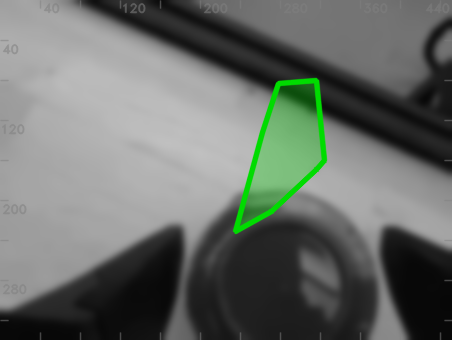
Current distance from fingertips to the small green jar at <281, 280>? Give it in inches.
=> ~1.1 in
